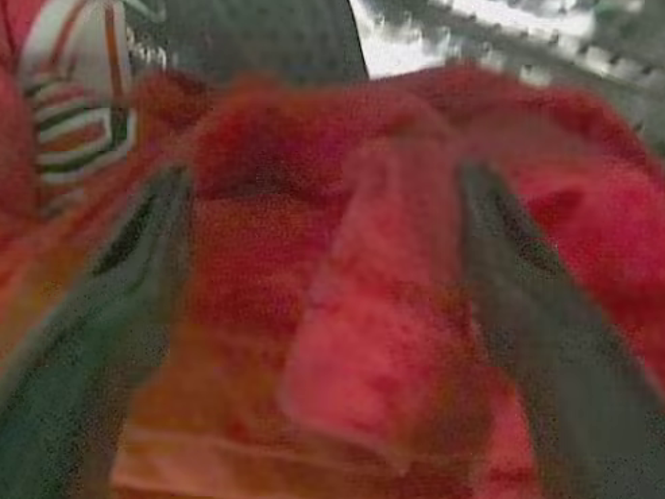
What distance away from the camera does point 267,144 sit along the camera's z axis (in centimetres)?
12.8

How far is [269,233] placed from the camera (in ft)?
0.398

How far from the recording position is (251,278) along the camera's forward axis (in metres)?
0.120

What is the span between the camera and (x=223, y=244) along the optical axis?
0.399 ft
